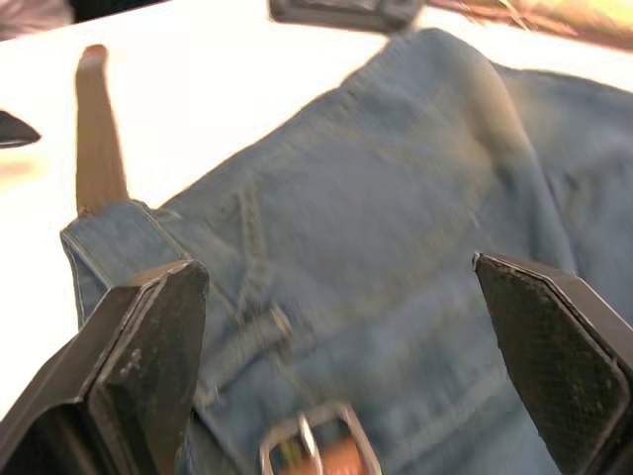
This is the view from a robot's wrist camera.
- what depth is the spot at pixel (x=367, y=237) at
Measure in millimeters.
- Around 278 millimeters.
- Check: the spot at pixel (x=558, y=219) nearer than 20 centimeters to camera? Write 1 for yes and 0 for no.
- 0
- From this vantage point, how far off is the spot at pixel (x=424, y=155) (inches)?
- Maybe 13.1 inches.
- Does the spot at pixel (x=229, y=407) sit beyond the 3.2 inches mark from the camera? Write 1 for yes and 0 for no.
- 1
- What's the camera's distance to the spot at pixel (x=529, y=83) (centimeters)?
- Somewhere near 41.0 centimeters.
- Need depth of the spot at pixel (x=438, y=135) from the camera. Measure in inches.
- Close to 13.7 inches.
